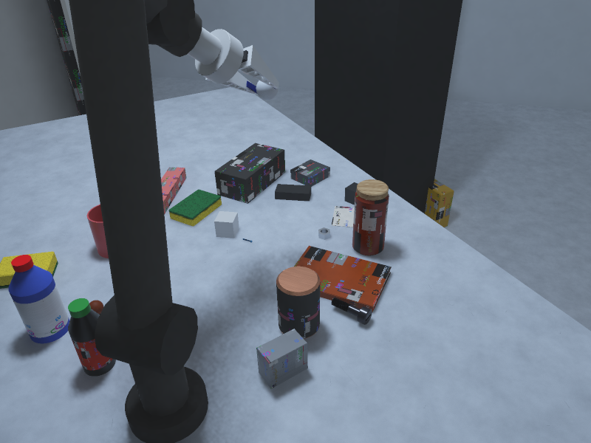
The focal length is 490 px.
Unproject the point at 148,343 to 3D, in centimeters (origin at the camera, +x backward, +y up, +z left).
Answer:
(-59.7, -14.9, 17.9)

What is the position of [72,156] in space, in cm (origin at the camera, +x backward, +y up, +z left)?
(-147.9, 19.8, 67.3)

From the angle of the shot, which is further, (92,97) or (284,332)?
(284,332)

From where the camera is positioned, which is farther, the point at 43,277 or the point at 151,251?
the point at 43,277

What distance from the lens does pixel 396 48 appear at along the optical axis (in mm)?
1941

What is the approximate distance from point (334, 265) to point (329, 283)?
58 mm

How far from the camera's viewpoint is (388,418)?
2.375ft

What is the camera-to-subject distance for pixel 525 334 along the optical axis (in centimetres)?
85.5

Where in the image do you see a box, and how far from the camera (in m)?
(250,173), 1.217 m

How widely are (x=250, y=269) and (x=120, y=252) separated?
0.477m

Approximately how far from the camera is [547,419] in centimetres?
71.8

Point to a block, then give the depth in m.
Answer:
[227, 224], 1.092 m

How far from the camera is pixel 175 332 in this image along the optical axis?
0.617m

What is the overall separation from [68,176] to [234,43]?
2.719 feet

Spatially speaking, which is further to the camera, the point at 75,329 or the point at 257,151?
the point at 257,151

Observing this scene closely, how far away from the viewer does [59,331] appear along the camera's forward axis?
863 millimetres

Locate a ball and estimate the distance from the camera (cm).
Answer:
(266, 91), 86.3 cm

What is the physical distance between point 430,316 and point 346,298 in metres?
0.155

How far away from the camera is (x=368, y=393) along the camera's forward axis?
0.760 m

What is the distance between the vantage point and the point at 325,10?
7.534ft

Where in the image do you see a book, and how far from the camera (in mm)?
[346,277], 967 mm
